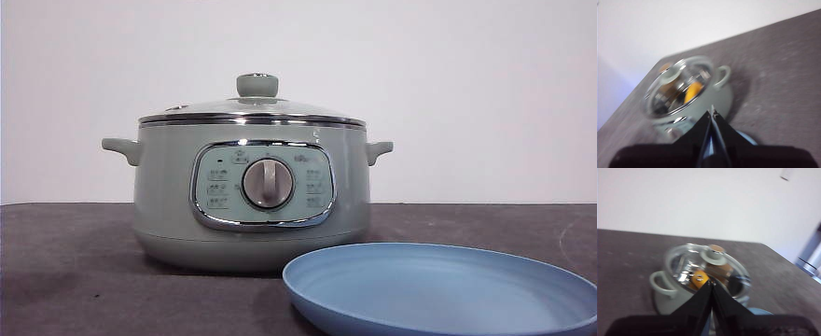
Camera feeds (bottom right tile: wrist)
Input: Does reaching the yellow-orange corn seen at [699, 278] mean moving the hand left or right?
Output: left
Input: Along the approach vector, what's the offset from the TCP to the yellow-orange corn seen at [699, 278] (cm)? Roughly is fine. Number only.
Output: 21
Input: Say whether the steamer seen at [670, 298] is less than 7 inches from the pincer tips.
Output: no
